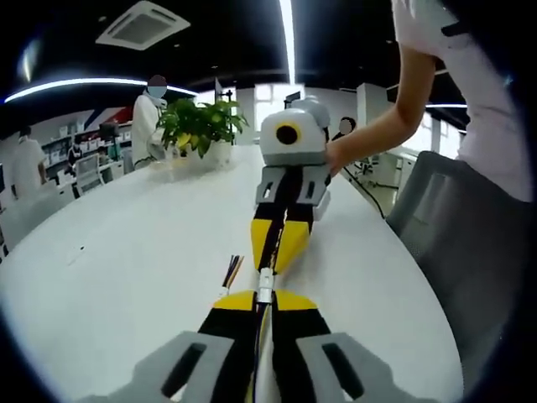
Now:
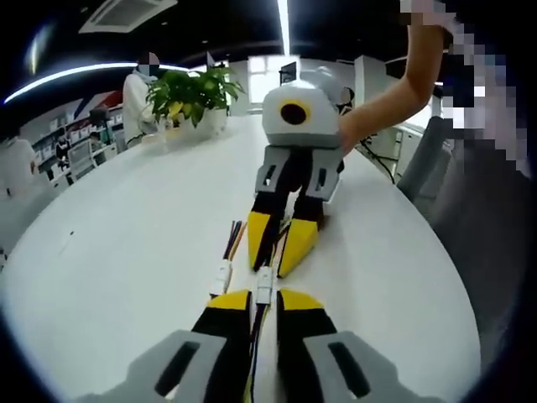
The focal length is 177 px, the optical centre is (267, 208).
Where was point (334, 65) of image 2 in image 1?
[337, 93]
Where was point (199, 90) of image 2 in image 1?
[206, 121]
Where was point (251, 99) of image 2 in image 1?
[256, 127]
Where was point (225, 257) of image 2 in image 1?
[224, 285]
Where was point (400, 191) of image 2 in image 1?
[388, 225]
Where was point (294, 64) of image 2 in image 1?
[298, 93]
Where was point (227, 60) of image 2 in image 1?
[235, 87]
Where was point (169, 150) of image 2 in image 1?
[176, 179]
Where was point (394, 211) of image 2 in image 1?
[379, 246]
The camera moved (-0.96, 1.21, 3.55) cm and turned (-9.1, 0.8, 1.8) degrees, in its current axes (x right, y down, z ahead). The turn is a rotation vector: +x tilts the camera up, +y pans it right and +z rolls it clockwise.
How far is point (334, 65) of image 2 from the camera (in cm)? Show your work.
In image 1: (337, 93)
Lens distortion: too large to triangulate
Depth: about 369.0 cm
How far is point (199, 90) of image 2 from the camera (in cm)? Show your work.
In image 1: (206, 121)
Lens distortion: too large to triangulate
Depth: about 48.7 cm
